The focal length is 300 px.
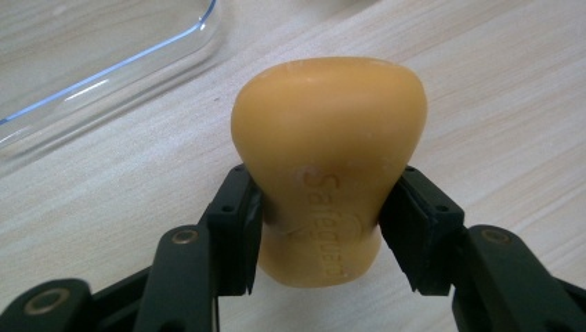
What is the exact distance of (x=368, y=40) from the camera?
0.482 ft

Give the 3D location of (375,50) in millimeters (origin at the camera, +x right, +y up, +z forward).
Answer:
(40, 57, 147)

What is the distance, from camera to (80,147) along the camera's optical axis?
0.132 m

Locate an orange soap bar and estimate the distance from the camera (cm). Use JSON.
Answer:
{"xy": [328, 158], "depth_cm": 7.3}

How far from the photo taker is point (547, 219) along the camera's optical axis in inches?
6.46

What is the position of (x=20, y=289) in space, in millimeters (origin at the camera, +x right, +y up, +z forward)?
(-121, -55, 132)

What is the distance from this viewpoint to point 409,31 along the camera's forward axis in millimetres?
149

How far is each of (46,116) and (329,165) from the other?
0.131 meters

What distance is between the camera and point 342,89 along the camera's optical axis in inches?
2.67

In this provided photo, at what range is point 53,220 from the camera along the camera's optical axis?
0.132m

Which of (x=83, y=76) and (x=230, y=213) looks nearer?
(x=230, y=213)

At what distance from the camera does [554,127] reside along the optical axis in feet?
0.532

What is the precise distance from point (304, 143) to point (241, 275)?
3.7 centimetres

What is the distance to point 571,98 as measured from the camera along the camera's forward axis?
16.3cm

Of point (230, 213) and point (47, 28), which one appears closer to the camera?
point (230, 213)

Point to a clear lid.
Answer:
(104,57)

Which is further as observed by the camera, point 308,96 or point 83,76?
point 83,76

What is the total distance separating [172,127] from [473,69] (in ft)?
0.504
